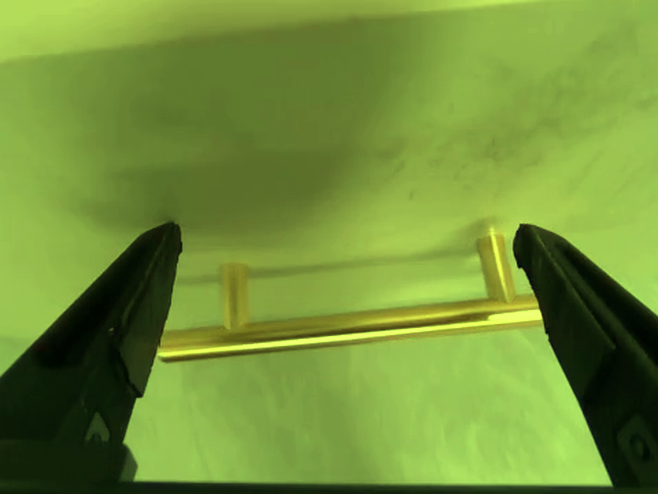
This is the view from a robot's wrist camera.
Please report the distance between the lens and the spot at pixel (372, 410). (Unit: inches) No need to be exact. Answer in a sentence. The camera sees the spot at pixel (372, 410) at a depth of 9 in.
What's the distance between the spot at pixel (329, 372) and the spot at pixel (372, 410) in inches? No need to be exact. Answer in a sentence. As the crow flies, the spot at pixel (329, 372) to the spot at pixel (372, 410) is 1 in.
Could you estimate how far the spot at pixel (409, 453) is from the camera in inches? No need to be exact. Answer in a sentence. From the viewpoint of this photo, the spot at pixel (409, 453) is 9 in away.
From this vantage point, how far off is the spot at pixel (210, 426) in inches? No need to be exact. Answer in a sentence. The image puts the spot at pixel (210, 426) at a depth of 9 in.
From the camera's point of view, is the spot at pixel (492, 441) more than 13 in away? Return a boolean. False
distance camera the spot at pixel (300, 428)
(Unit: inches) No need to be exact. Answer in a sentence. The camera is separated from the spot at pixel (300, 428) by 9 in.
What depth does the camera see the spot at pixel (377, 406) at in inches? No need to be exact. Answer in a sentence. The camera is separated from the spot at pixel (377, 406) by 9 in.
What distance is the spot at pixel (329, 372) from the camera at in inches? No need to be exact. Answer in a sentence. Along the camera's viewing axis, the spot at pixel (329, 372) is 9 in out.
